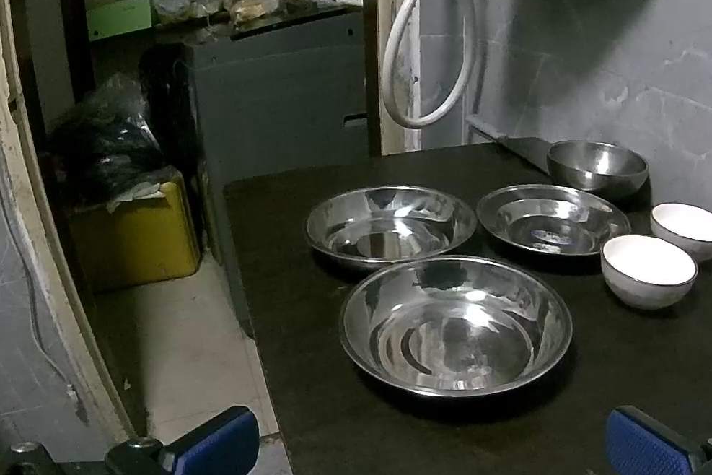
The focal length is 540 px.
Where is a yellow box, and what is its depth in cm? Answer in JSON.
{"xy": [139, 244], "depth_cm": 165.7}
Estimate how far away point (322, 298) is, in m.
0.45
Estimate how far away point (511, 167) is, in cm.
72.3
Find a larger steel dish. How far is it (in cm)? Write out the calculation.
Position in the image: (444, 325)
Opposite edges: (340, 326), (571, 326)
Size in the image = 571 - 340 = 231 px
Physical size ≈ 16.4 cm
Distance = focal length × physical size / size in the image = 540 × 16.4 / 231 = 38.3 cm
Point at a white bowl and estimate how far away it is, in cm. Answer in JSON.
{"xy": [705, 234], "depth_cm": 52.2}
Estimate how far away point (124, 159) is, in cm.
153.1
